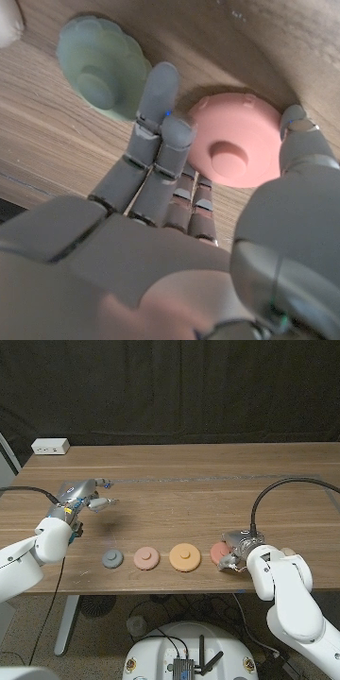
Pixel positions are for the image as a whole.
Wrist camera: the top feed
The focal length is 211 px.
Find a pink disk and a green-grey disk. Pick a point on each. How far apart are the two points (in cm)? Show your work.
Pink disk: pixel (236, 149), depth: about 13.2 cm
Green-grey disk: pixel (103, 64), depth: about 12.3 cm
Difference across the image: about 9.1 cm
Depth difference = 13.2 - 12.3 = 0.9 cm
Straight-line distance = sqrt(difference across the image^2 + depth difference^2) = sqrt(9.1^2 + 0.9^2) = 9.1 cm
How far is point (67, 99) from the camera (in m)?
0.189
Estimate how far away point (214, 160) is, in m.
0.138
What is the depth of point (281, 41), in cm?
10.6
